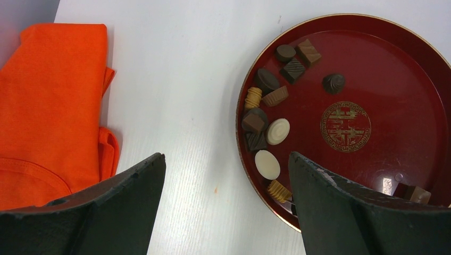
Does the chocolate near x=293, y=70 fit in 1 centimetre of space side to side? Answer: no
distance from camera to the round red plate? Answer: around 31 centimetres
